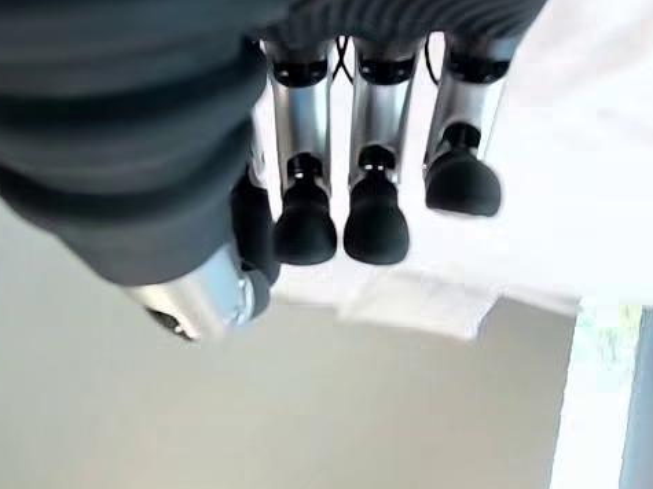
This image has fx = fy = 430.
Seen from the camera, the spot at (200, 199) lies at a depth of 71mm.
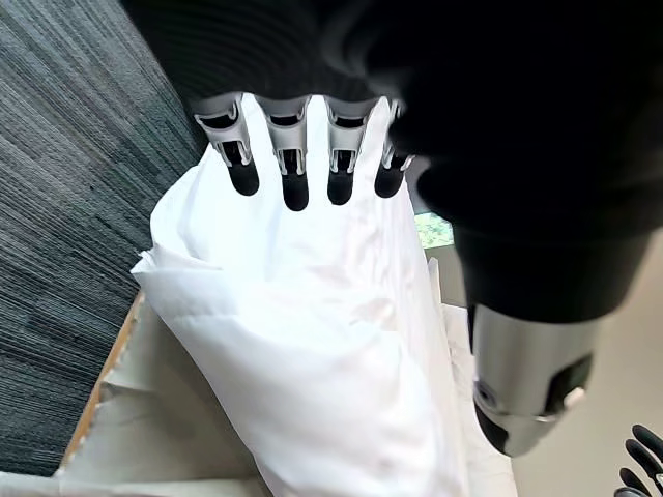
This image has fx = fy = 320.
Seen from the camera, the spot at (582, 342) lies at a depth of 69mm.
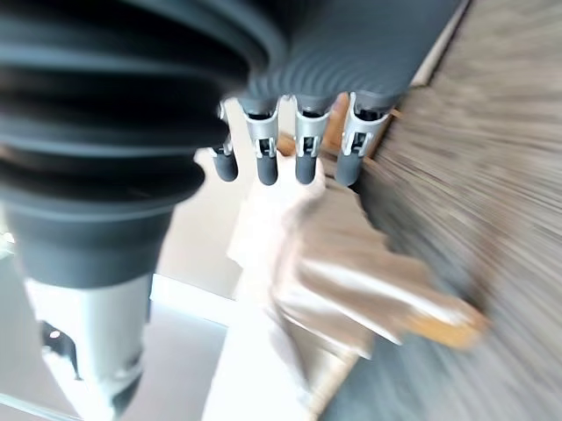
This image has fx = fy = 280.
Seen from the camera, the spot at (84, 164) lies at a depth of 60mm.
